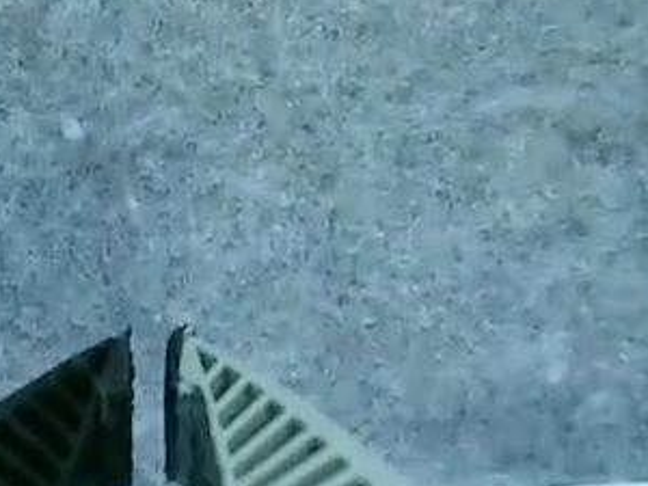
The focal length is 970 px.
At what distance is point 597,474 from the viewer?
14.6 cm

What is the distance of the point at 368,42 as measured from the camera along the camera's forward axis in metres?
0.15

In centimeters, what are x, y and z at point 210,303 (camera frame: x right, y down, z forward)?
(-1.7, 0.9, 14.8)

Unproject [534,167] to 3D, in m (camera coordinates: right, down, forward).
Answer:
(0.030, -0.011, 0.148)

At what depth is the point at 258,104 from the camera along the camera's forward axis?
0.15 metres

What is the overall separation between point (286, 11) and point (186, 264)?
0.04m

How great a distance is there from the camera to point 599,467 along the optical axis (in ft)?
0.48

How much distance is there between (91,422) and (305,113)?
0.200 ft

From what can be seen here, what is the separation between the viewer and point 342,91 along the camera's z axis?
5.88 inches

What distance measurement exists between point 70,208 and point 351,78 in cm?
4.8

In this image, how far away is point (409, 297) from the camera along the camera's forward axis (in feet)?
0.48

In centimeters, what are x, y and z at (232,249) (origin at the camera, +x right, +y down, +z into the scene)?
(-1.4, 0.1, 14.9)

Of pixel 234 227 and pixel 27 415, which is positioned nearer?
pixel 27 415

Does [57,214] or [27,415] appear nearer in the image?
[27,415]

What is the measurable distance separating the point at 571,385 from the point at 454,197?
0.03m

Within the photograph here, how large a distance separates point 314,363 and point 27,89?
63mm

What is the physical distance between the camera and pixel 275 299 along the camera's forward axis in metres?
0.15

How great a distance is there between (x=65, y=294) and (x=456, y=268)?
60mm

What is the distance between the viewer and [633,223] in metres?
0.15

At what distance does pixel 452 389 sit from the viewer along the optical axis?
0.15 m
